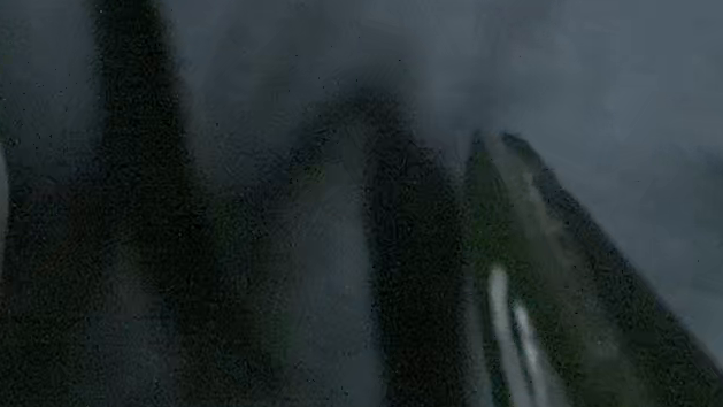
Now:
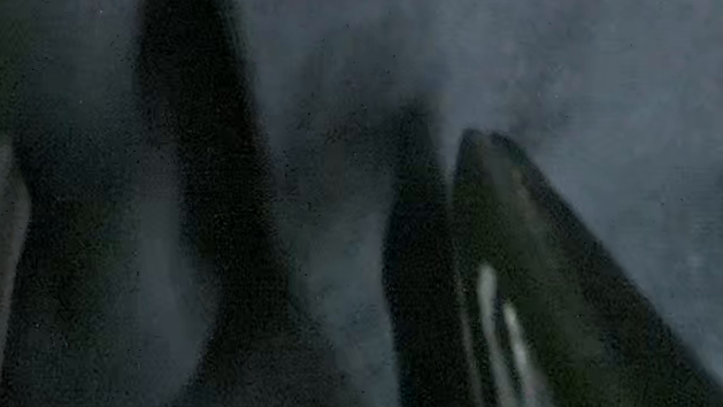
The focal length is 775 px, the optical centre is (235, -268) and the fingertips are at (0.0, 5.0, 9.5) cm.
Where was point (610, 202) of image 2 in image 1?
[582, 174]
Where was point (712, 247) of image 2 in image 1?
[697, 235]
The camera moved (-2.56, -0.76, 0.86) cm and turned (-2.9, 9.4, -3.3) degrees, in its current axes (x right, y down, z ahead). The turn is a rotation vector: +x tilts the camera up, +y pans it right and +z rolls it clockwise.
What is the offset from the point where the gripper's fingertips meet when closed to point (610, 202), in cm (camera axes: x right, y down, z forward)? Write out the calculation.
Same point in image 1: (582, 174)
Lens distortion: small
Corrected for the turn = (582, 174) rotated by (2.9, -9.4, 3.3) degrees = (409, 116)
Parallax in x = 409 - 610 = -201 px
Pixels from centre = 409 - 235 = 174 px
Depth = (focal length * move right - pixels from centre * move ahead) / parallax = (775 * (-2.56) - 174 * 0.86) / (-201) = (-1984 - 149.64) / (-201) = -2133.64 / (-201) = 10.6 cm
Right of the camera ≈ 5.2 cm
Down from the camera ≈ 6.0 cm
Offset = (right, down, depth) - fingertips = (5.2, 6.0, 10.6) - (0.0, 5.0, 9.5) = (5.2, 1.0, 1.1) cm
Between the fingers? no
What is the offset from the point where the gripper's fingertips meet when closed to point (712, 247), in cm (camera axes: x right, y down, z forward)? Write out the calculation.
Same point in image 1: (697, 235)
Lens distortion: small
Corrected for the turn = (697, 235) rotated by (2.9, -9.4, 3.3) degrees = (503, 166)
Parallax in x = 503 - 712 = -209 px
Pixels from centre = 503 - 235 = 268 px
Depth = (focal length * move right - pixels from centre * move ahead) / parallax = (775 * (-2.56) - 268 * 0.86) / (-209) = (-1984 - 230.48) / (-209) = -2214.48 / (-209) = 10.6 cm
Right of the camera ≈ 6.5 cm
Down from the camera ≈ 6.6 cm
Offset = (right, down, depth) - fingertips = (6.5, 6.6, 10.6) - (0.0, 5.0, 9.5) = (6.5, 1.6, 1.1) cm
Between the fingers? no
